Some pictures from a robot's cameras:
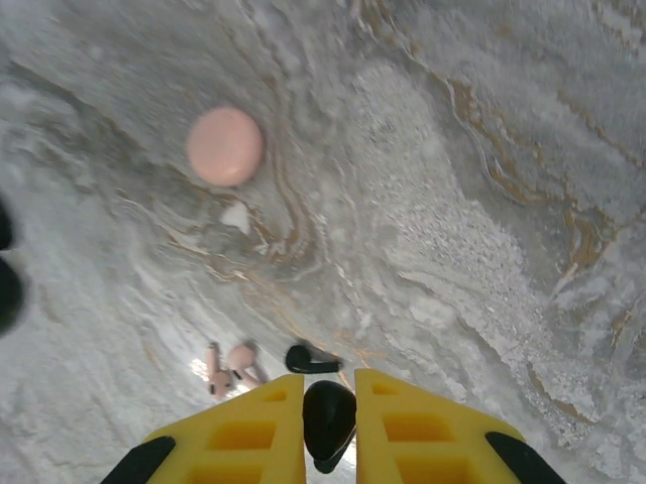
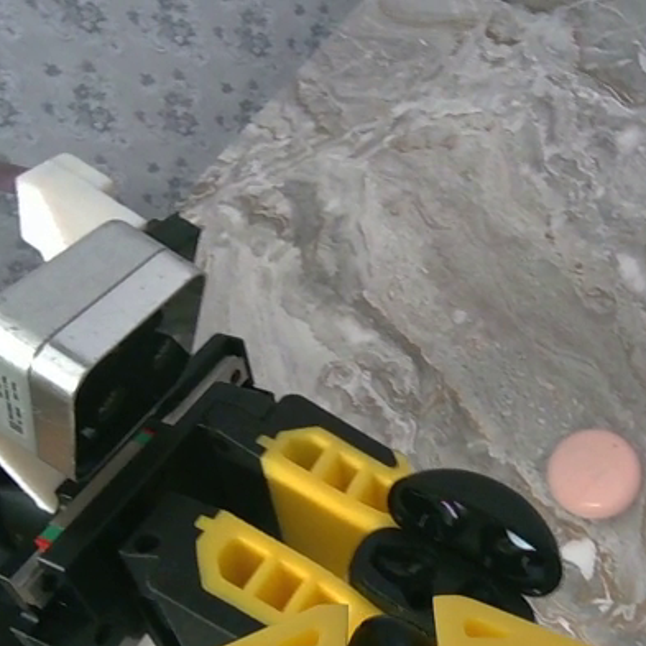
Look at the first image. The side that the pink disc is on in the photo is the left.
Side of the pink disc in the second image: right.
